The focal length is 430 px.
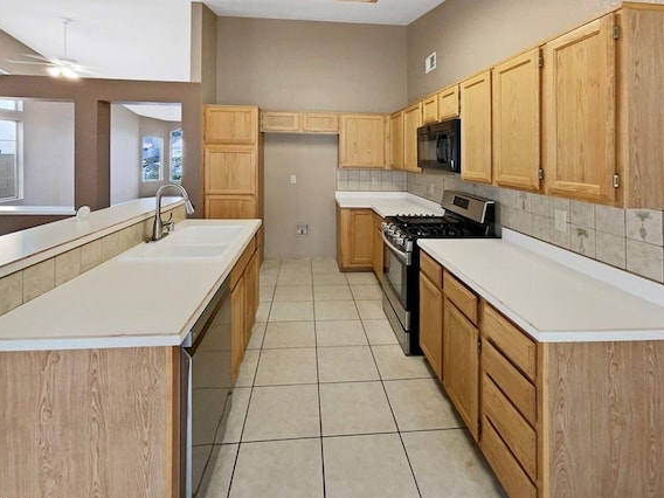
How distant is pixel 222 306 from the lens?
2.02 metres

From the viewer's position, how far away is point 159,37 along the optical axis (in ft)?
20.4

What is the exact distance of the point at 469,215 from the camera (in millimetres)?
3419

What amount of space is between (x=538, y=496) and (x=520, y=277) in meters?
0.97

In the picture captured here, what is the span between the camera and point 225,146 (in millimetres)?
5151

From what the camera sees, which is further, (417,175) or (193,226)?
(417,175)

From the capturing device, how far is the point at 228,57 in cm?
563

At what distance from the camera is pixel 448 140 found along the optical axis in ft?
10.9

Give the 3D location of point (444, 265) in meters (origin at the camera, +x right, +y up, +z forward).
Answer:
(0.64, -0.10, 2.44)

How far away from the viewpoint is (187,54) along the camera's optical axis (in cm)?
703

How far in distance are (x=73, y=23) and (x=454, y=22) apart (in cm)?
493

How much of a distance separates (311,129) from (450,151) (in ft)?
9.27

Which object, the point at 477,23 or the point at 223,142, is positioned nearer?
the point at 477,23

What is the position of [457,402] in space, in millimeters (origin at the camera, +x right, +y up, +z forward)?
(664, -812, 2275)

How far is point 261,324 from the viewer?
12.5 feet

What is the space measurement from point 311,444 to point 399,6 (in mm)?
4921

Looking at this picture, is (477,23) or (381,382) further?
(477,23)

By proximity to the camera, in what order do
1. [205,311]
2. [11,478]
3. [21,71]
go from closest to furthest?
1. [11,478]
2. [205,311]
3. [21,71]

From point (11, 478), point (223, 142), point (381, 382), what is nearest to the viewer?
point (11, 478)

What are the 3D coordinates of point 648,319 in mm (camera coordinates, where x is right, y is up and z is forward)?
(1138, -254, 1544)

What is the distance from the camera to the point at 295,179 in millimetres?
6066

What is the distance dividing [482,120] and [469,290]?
123cm

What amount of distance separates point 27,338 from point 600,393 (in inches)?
72.1
